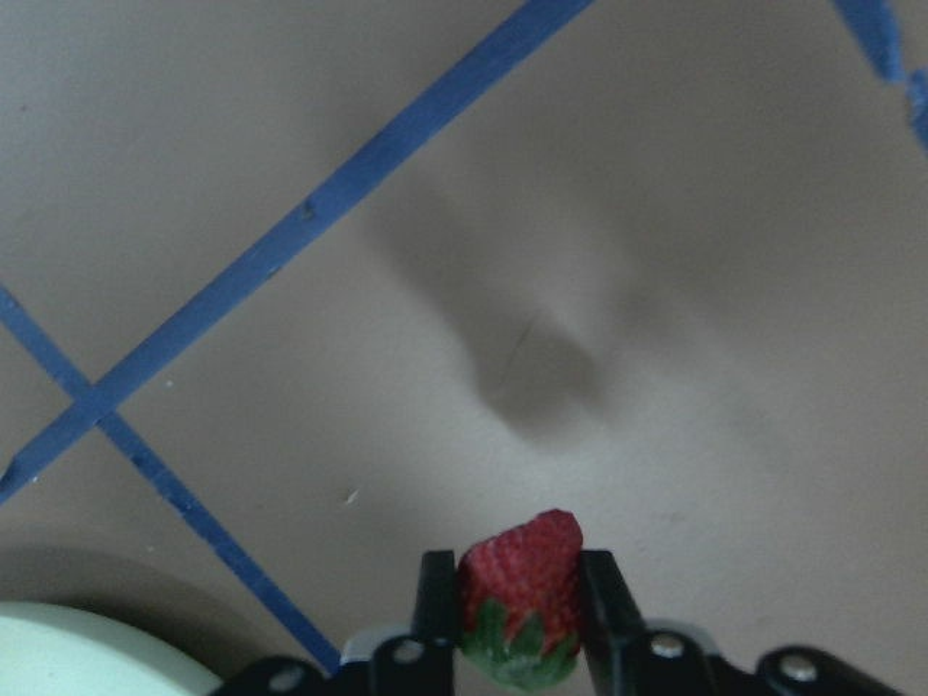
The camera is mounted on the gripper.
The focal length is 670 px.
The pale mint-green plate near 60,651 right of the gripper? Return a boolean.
false

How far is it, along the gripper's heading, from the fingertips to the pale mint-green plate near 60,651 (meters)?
roughly 0.072 meters

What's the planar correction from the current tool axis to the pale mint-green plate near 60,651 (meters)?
0.159 meters left and 0.059 meters down

